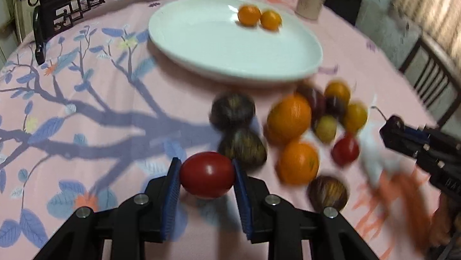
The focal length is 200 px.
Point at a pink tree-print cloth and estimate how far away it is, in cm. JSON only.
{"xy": [46, 133], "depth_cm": 16.4}
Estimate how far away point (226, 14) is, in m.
0.334
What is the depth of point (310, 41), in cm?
26.8
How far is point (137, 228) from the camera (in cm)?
6.1
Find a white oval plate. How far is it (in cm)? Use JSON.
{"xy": [206, 53], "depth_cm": 25.1}
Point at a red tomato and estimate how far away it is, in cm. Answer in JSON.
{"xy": [207, 174], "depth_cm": 10.4}
